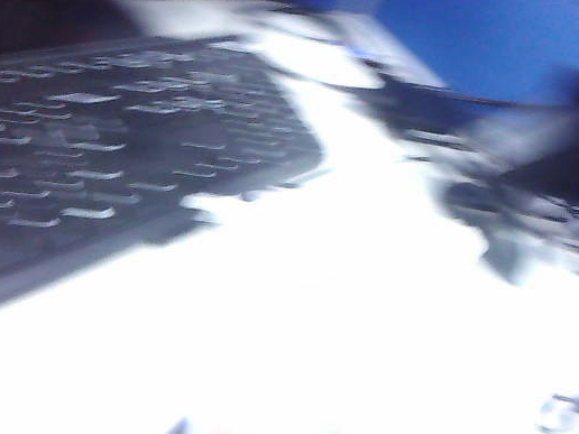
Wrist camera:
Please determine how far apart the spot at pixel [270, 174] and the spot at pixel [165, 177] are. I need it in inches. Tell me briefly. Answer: Just about 3.1 inches.
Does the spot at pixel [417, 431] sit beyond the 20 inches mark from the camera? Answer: no
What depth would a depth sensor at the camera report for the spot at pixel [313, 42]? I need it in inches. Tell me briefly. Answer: Roughly 21.8 inches from the viewpoint.
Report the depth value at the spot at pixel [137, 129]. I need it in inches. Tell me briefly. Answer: It's about 13.9 inches away.
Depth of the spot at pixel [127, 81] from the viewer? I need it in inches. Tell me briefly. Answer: Close to 14.7 inches.
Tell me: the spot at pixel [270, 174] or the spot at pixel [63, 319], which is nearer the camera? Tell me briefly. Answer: The spot at pixel [63, 319] is closer to the camera.
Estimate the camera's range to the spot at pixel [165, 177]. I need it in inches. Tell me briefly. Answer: Somewhere near 13.5 inches.
